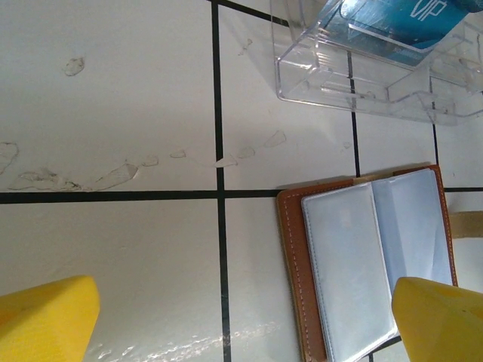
Query: Under 10 centimetres from my fingertips to the brown card holder near x=466, y=225? Write 1 for yes and 0 for no.
Result: 0
